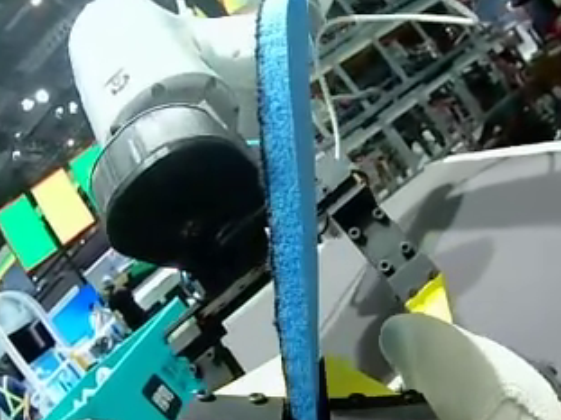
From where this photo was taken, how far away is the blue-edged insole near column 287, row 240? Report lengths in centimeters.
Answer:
7.1 centimeters, roughly.
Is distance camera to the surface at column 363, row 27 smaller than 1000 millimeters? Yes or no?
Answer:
no
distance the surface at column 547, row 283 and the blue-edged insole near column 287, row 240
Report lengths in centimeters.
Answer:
My estimate is 26.3 centimeters.
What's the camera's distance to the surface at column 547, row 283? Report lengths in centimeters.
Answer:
The camera is 23.5 centimeters from the surface at column 547, row 283.
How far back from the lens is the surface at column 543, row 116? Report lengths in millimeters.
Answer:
Somewhere near 2195 millimeters.
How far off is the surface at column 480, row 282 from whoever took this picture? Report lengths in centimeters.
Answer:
Somewhere near 31.2 centimeters.
